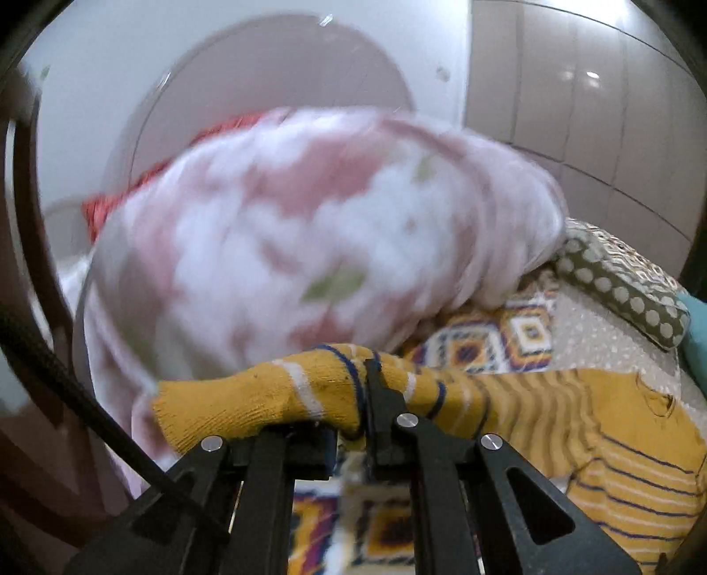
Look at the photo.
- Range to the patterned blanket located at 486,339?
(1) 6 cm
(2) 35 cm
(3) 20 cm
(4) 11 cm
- 2
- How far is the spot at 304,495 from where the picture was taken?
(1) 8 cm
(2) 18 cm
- 2
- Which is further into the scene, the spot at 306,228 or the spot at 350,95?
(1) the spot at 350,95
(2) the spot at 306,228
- 1
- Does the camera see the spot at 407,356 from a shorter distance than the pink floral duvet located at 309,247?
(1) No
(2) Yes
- 1
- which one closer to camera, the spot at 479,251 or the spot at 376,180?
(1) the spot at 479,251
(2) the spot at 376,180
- 2
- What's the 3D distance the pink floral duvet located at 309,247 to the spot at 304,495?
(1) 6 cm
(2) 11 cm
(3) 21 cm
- 3
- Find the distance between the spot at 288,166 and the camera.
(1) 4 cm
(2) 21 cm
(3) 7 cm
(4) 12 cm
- 2
